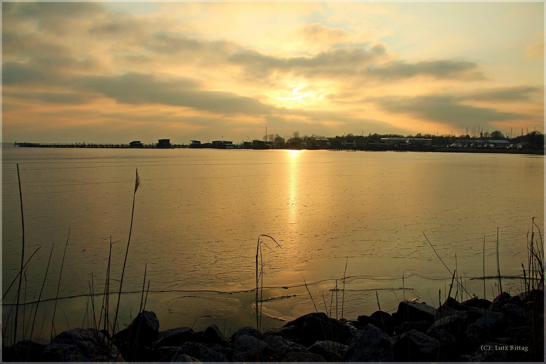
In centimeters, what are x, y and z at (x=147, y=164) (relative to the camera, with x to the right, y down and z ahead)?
(-1037, -147, 2919)

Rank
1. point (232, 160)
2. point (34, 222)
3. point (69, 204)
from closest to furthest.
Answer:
point (34, 222)
point (69, 204)
point (232, 160)

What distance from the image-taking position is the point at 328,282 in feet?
17.5

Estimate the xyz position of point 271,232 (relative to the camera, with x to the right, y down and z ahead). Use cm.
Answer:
(-3, 111, 776)

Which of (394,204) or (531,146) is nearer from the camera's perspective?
(394,204)

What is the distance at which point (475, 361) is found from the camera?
9.19 feet

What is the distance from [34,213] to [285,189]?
8.73m

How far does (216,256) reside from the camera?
630cm

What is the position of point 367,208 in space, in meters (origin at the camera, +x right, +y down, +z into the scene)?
(2.82, 0.78, 10.52)

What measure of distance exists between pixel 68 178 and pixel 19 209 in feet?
27.3

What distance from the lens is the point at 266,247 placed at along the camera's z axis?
6938 millimetres

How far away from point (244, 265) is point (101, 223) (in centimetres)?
437

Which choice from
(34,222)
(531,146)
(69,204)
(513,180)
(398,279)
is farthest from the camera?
(531,146)

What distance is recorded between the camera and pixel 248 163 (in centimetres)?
3372

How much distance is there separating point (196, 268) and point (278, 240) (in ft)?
6.58

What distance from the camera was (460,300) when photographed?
16.7ft

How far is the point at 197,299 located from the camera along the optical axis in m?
4.77

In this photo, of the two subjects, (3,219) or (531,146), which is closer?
(3,219)

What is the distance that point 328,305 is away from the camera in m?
4.68

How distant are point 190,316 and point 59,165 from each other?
26.9 meters

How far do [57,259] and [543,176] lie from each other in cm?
2492

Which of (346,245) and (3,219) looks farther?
(3,219)

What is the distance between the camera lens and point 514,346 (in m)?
2.86
